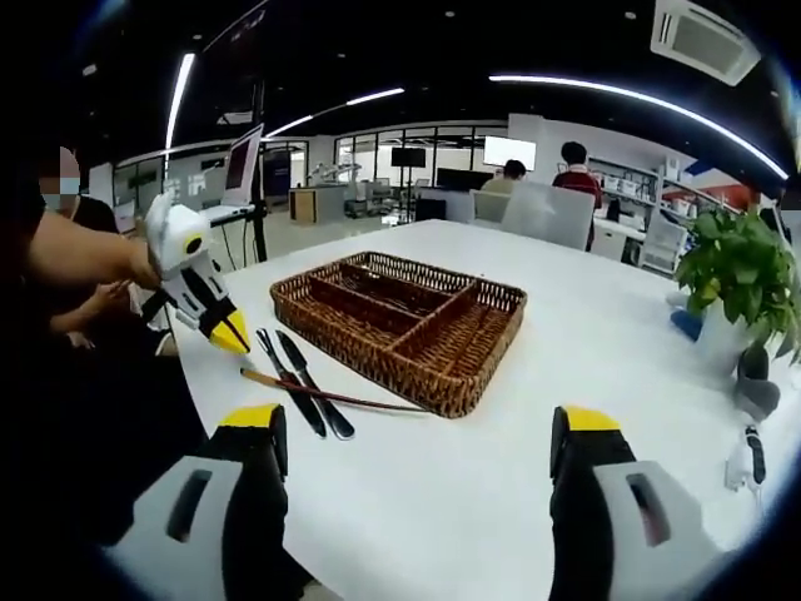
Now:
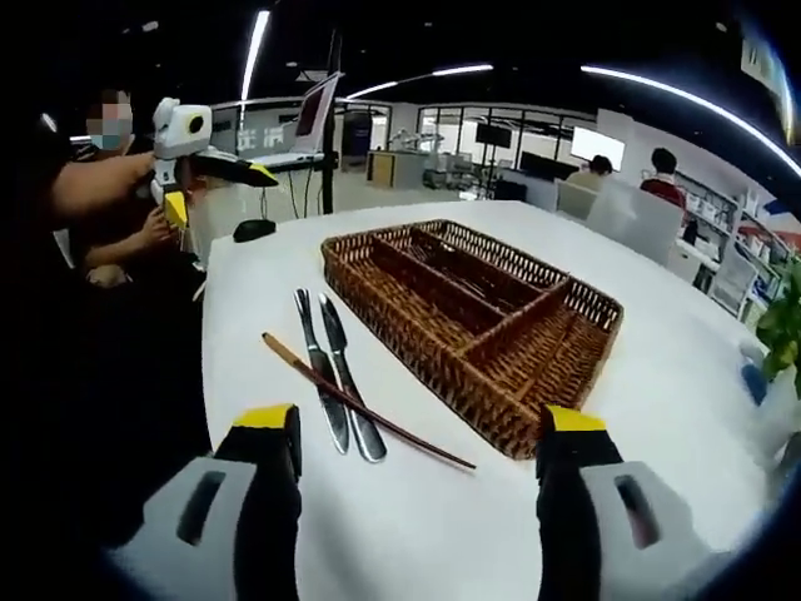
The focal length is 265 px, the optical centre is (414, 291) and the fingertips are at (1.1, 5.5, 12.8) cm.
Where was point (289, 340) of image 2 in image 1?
[263, 369]
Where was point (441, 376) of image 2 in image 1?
[380, 370]
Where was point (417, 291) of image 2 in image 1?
[352, 314]
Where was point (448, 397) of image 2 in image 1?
[390, 384]
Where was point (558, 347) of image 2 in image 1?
[473, 335]
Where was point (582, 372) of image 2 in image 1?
[492, 348]
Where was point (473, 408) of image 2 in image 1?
[409, 387]
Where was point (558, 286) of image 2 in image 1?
[467, 288]
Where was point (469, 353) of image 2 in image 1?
[398, 348]
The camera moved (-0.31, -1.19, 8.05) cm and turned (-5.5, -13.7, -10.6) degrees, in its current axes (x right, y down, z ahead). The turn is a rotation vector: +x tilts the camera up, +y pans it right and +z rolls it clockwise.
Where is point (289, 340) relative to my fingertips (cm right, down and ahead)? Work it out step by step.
Same point in image 1: (263, 369)
Lens distortion: too large to triangulate
Estimated depth ≈ 25.0 cm
Right of the camera ≈ -13.0 cm
Down from the camera ≈ 5.1 cm
From the fingertips = (right, down, depth) − fingertips = (-13.0, 5.1, 25.0) − (1.1, 5.5, 12.8) = (-14.1, -0.4, 12.2) cm
Between the fingers? no
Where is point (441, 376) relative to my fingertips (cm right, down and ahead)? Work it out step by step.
Same point in image 1: (380, 370)
Lens distortion: small
Without the rotation = (380, 370) rotated by (5.5, 13.7, 10.6) degrees = (432, 341)
Disparity in y = 341 − 376 = -35 px
Pixels from centre = 341 − 291 = 50 px
Depth = (focal length × move down − pixels from centre × move ahead) ÷ disparity = (265 × (-1.19) − 50 × 8.05) ÷ (-35) = (-315.35 − 402.5) ÷ (-35) = -717.85 ÷ (-35) = 20.5 cm
Right of the camera ≈ 2.1 cm
Down from the camera ≈ 6.8 cm
From the fingertips = (right, down, depth) − fingertips = (2.1, 6.8, 20.5) − (1.1, 5.5, 12.8) = (1.0, 1.3, 7.7) cm
Between the fingers? no
